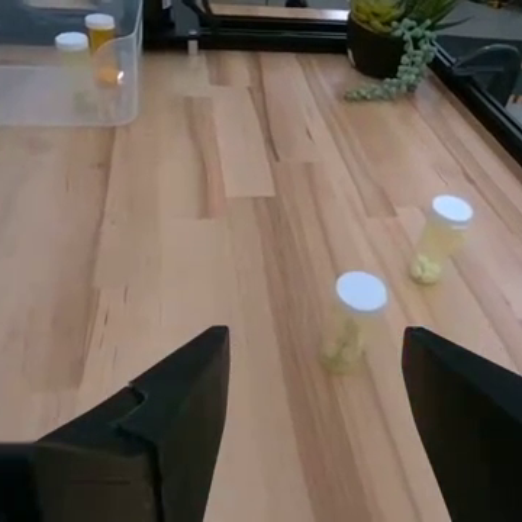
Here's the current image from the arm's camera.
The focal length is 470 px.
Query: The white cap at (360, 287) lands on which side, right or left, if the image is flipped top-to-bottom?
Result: right
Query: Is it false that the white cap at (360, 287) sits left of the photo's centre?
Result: yes
